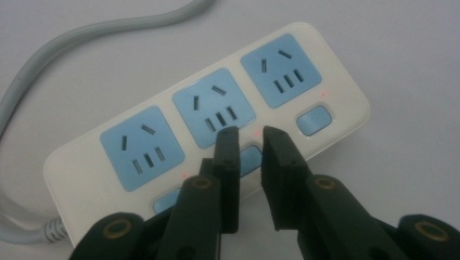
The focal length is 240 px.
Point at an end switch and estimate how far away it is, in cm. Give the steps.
Position in the image: (314, 118)
Endpoints: (299, 129), (328, 112)
Span in the image = sqrt((328 - 299)^2 + (129 - 112)^2) = 34 px
True span: about 1.8 cm
Depth = focal length * true span / span in the image = 240 * 1.8 / 34 = 12.7 cm
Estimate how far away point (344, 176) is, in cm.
14.8
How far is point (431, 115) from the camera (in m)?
0.157
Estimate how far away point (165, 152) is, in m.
0.120
